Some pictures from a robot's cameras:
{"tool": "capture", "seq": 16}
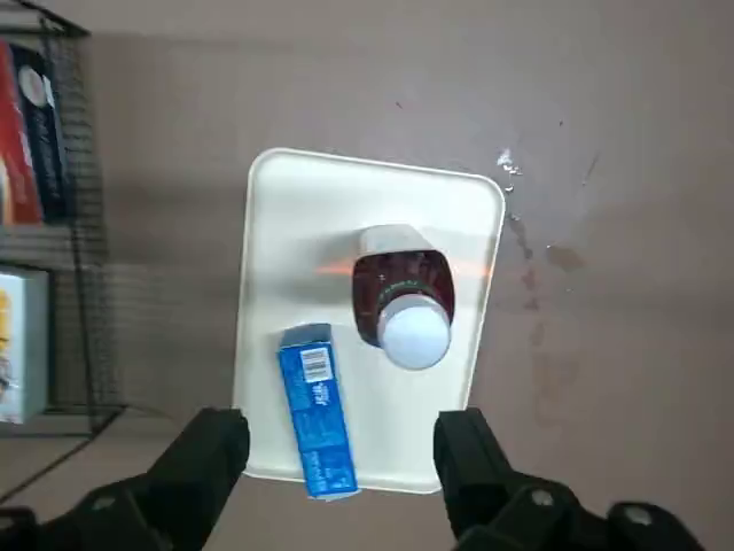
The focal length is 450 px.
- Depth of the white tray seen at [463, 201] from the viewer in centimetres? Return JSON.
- {"estimate_cm": 46.6}
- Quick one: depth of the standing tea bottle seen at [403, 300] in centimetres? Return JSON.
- {"estimate_cm": 24.8}
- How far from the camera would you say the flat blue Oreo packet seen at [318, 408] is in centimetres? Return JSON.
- {"estimate_cm": 44.9}
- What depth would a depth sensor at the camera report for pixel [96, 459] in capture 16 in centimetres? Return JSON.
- {"estimate_cm": 52.5}
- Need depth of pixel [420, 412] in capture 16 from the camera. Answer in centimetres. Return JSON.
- {"estimate_cm": 52.0}
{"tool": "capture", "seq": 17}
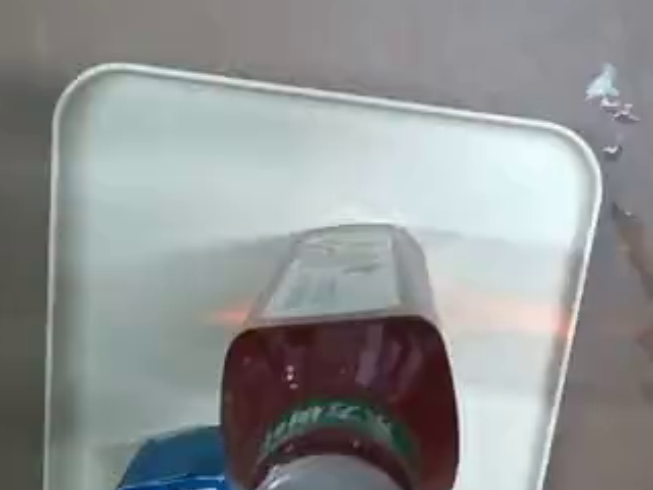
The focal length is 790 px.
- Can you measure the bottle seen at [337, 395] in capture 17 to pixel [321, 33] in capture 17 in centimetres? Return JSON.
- {"estimate_cm": 22.1}
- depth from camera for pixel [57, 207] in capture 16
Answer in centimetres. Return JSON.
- {"estimate_cm": 42.4}
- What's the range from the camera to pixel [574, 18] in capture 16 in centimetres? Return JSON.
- {"estimate_cm": 43.1}
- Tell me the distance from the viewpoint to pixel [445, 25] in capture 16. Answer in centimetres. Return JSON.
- {"estimate_cm": 42.9}
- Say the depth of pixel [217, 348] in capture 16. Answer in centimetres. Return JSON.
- {"estimate_cm": 49.8}
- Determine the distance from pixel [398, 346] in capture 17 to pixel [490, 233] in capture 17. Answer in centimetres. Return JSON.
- {"estimate_cm": 17.9}
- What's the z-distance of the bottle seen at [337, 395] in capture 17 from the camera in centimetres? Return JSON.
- {"estimate_cm": 21.3}
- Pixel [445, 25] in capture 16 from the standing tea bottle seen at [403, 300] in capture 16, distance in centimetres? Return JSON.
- {"estimate_cm": 32.1}
